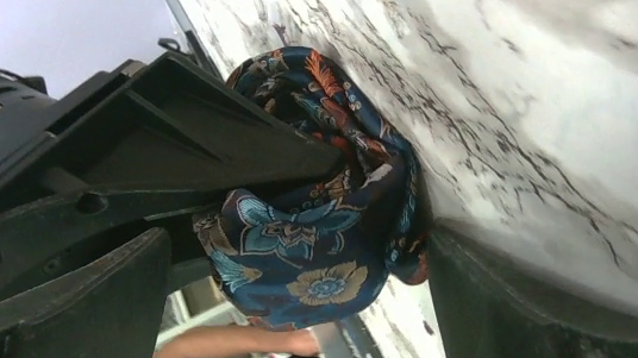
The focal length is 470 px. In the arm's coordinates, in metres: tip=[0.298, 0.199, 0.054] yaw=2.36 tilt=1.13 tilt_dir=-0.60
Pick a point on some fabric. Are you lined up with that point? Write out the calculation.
Fabric: at (302, 259)
Where the gripper would land if it went straight down: (298, 235)
Error right in the image ≈ 0.011 m
Error up in the image ≈ 0.008 m, after correcting for the viewing angle (in raw pixels, the point is below the landing spot)
Image right, in the arm's axes = (cos(yaw), sin(yaw)) = (cos(2.36), sin(2.36)) = (-0.710, 0.704)
Image up, in the arm's axes = (-sin(yaw), cos(yaw)) = (-0.704, -0.710)
Move = error right × image right + error up × image up = 0.011 × (-0.710, 0.704) + 0.008 × (-0.704, -0.710) = (-0.013, 0.002) m
Goal = tip + move = (0.298, 0.199) + (-0.013, 0.002) = (0.285, 0.201) m
Distance to move = √((-0.013)² + 0.002²) = 0.013 m
Lined up (within 0.02 m)? 0.013 < 0.02, so yes
